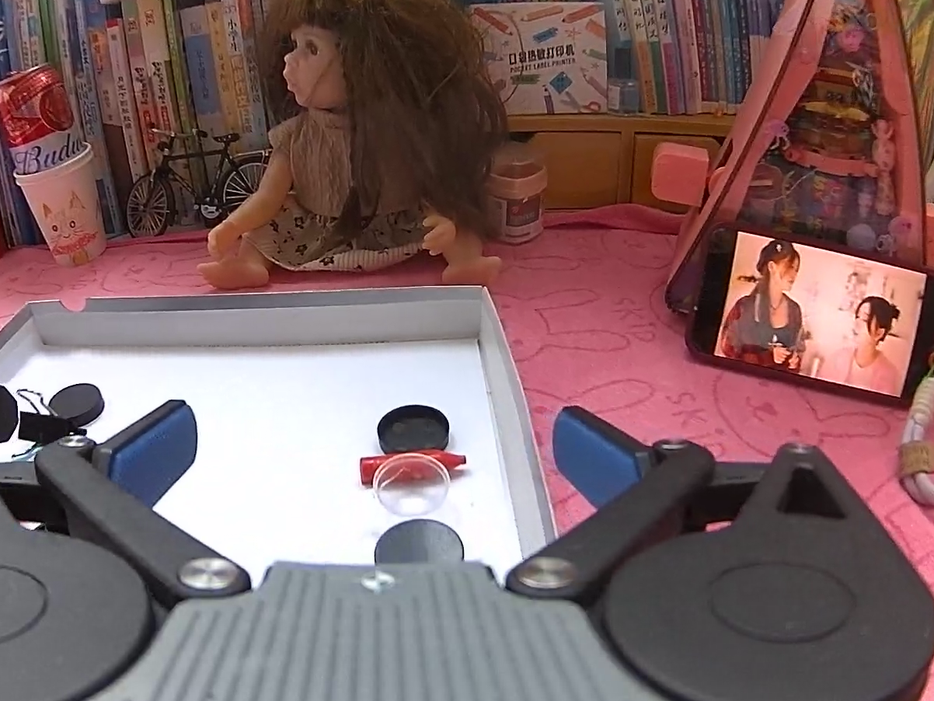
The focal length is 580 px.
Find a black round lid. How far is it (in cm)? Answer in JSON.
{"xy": [410, 427], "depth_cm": 27.0}
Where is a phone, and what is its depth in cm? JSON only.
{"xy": [803, 311], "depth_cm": 26.3}
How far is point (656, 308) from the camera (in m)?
0.353
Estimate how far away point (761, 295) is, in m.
0.277
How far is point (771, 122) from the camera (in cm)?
25.9
